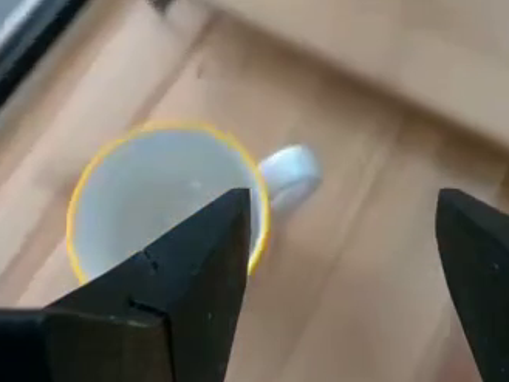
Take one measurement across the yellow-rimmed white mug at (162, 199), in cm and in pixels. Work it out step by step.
True span ≈ 10.6 cm
Endpoints: (69, 206), (313, 190)
Apparent span = √((313 − 69)² + (206 − 190)²) = 245 px
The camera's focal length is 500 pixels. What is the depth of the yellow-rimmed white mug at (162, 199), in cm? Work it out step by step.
Distance = focal length × true span / apparent span = 500 × 10.6 / 245 = 21.6 cm
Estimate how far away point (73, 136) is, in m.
0.336
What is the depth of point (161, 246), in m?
0.076
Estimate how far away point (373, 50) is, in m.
0.301
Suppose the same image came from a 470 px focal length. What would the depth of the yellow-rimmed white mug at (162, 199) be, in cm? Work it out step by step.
Distance = focal length × true span / apparent span = 470 × 10.6 / 245 = 20.3 cm
